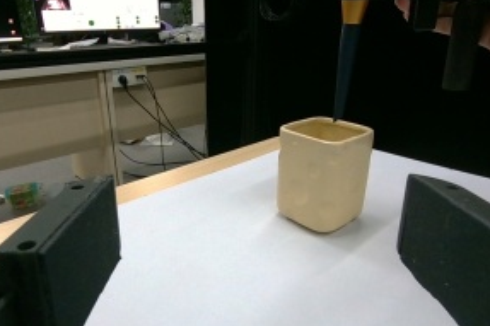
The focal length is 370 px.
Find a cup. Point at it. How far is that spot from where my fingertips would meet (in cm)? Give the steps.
Where the fingertips would meet: pixel (261, 193), depth ≈ 11.4 cm
Cup: pixel (325, 156), depth ≈ 37.3 cm
Ahead = object depth − fingertip depth = 37.3 − 11.4 = 25.9 cm
Right of the fingertips ≈ 8.6 cm
Down from the fingertips ≈ -2.0 cm
Distance = √(ahead² + right² + down²) = √(25.9² + 8.6² + (-2.0)²) = 27.4 cm
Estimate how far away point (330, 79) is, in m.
1.342
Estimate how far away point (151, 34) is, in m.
1.920
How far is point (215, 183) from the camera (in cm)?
54.0
